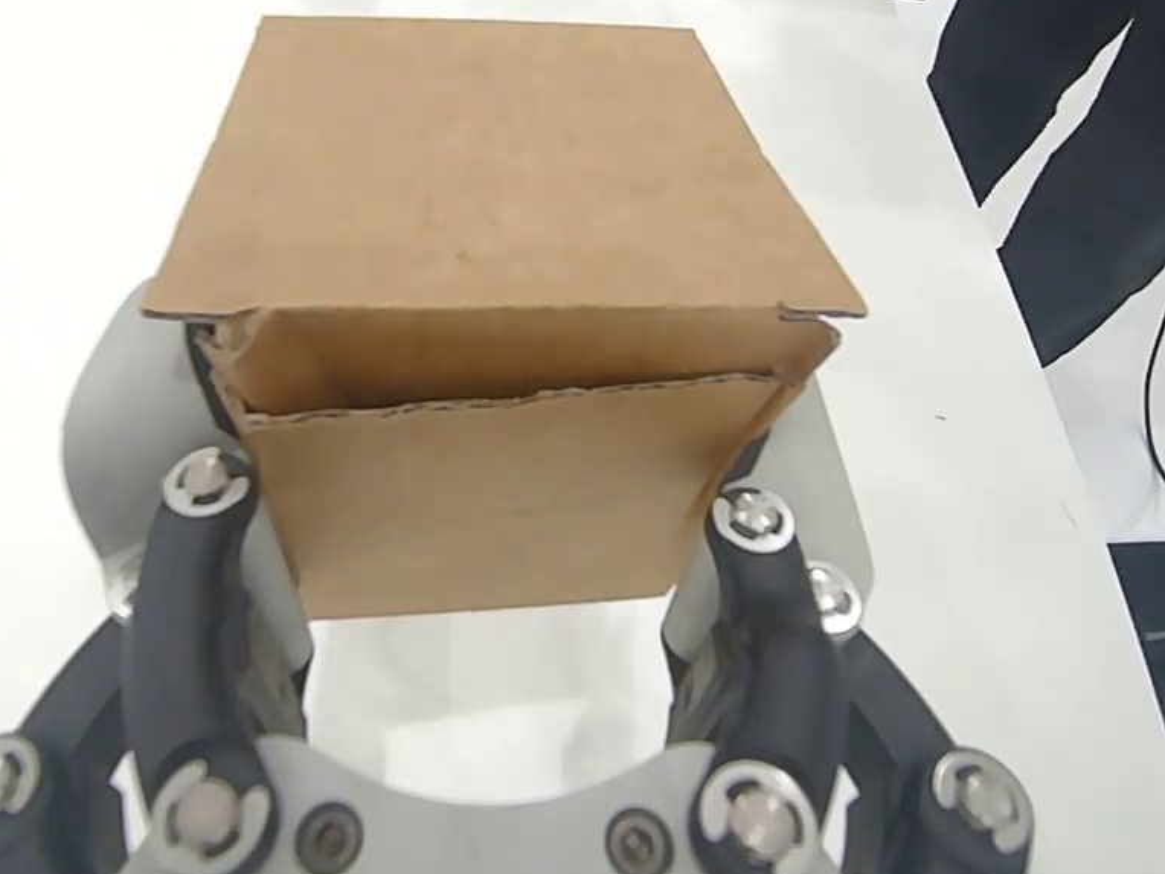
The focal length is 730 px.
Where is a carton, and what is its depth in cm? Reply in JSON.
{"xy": [479, 189], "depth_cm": 10.1}
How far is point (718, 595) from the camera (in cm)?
8.4
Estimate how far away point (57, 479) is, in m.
0.260
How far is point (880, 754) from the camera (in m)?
0.078
